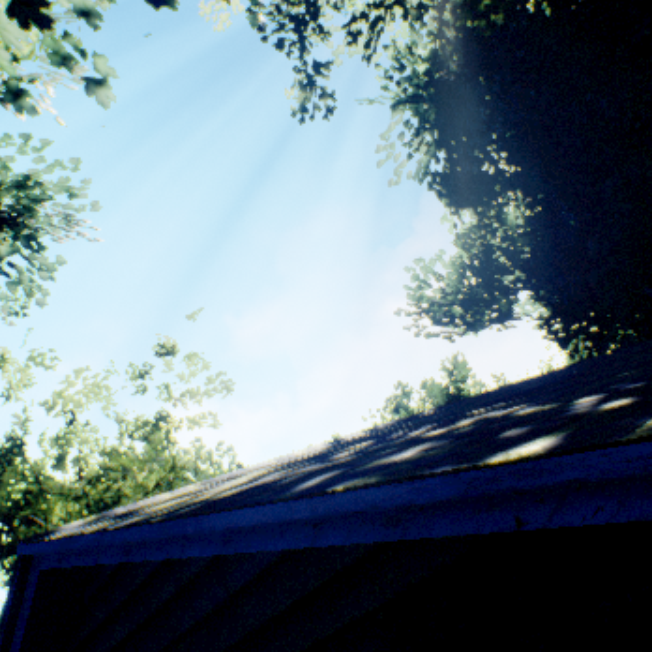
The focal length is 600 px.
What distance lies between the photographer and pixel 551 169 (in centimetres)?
1577

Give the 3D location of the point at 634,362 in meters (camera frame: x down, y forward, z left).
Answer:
(0.31, 5.23, -2.71)

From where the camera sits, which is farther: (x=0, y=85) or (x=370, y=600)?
(x=0, y=85)

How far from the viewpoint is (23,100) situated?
21.1 feet

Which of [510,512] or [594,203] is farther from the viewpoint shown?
[594,203]

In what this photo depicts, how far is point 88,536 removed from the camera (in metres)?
3.70

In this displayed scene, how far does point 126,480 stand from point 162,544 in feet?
85.9

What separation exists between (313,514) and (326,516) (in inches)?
3.9

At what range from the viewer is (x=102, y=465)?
2414 centimetres

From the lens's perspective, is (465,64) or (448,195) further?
(448,195)

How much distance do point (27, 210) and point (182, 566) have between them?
21.0 m

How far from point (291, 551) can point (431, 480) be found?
1715 millimetres

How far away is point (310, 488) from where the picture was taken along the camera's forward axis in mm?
2485

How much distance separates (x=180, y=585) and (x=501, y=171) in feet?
50.4

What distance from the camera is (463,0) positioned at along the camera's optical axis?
15784 mm

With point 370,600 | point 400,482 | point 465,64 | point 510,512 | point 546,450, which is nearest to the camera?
point 546,450

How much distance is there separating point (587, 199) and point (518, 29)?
8672mm

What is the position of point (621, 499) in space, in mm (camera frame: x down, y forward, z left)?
(440, 1563, -759)

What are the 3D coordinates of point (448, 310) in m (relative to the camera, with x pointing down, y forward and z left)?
(-0.56, 19.84, -4.11)

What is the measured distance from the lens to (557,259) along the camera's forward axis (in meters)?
16.6

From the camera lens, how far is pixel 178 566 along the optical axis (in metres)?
4.19

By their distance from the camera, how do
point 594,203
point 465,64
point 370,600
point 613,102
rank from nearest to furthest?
point 370,600, point 465,64, point 613,102, point 594,203

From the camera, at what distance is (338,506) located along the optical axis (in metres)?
2.18
